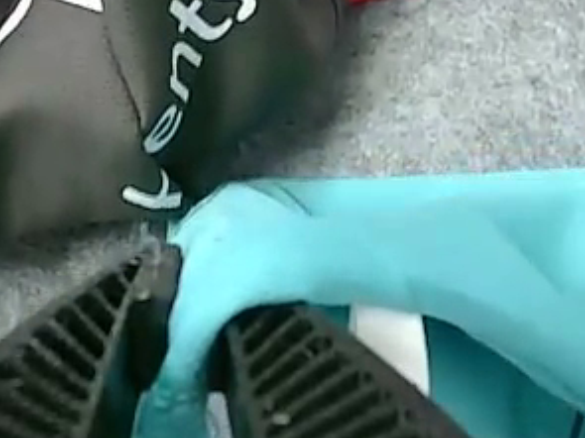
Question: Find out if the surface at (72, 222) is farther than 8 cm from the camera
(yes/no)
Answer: Yes

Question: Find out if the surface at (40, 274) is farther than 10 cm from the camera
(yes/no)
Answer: Yes

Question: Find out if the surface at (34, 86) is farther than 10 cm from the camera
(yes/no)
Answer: Yes

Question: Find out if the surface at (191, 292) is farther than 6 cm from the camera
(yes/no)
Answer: Yes

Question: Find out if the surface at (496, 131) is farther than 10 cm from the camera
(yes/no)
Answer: Yes

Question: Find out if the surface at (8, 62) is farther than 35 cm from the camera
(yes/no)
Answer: No

